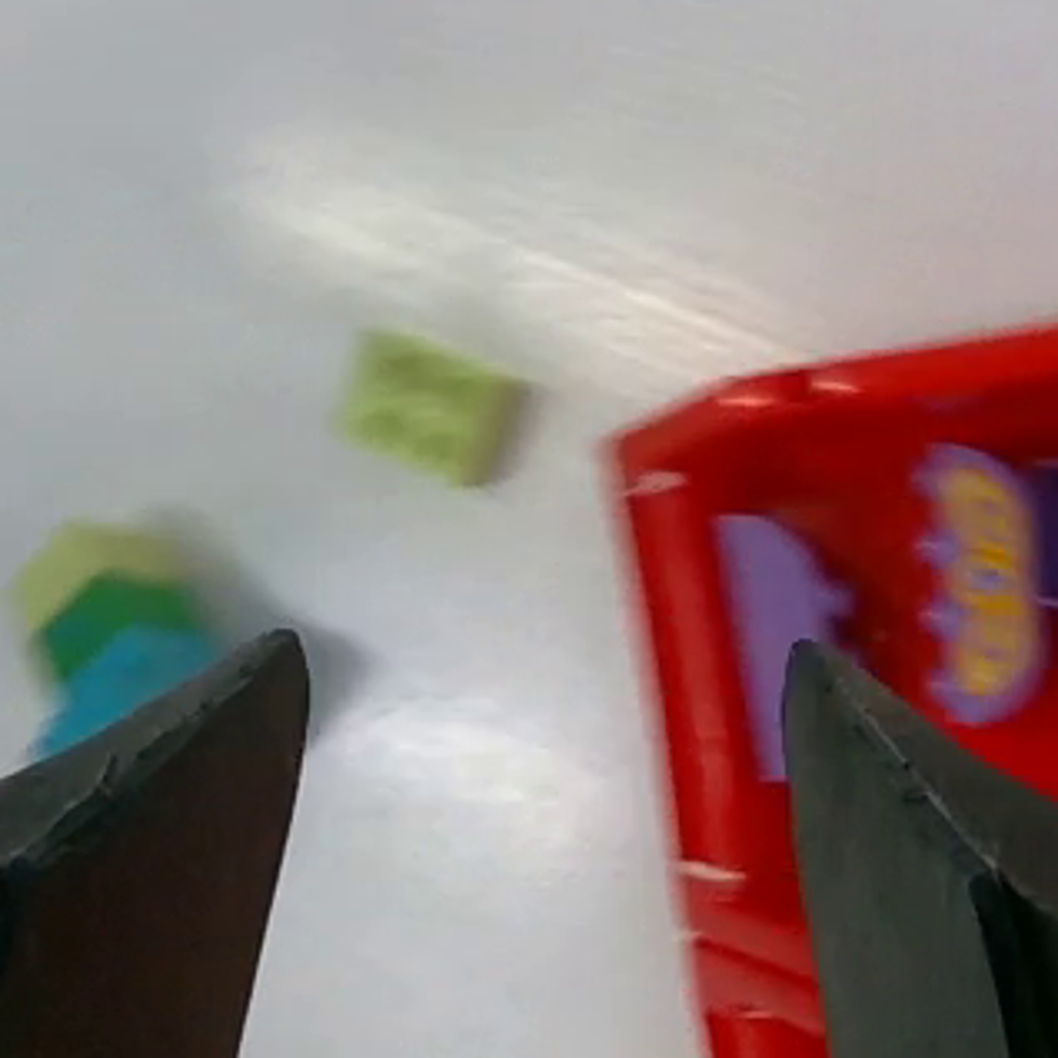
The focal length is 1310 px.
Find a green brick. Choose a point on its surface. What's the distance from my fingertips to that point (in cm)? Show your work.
Where the fingertips would meet: at (539, 664), depth ≈ 14.9 cm
Green brick: at (430, 407), depth ≈ 34.3 cm
Forward = object depth − fingertip depth = 34.3 − 14.9 = 19.4 cm
Right of the fingertips ≈ -3.5 cm
Down from the fingertips ≈ -4.3 cm
Total distance = √(forward² + right² + down²) = √(19.4² + (-3.5)² + (-4.3)²) = 20.2 cm
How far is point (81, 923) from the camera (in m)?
0.087
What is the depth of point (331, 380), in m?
0.365
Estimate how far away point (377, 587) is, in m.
0.359
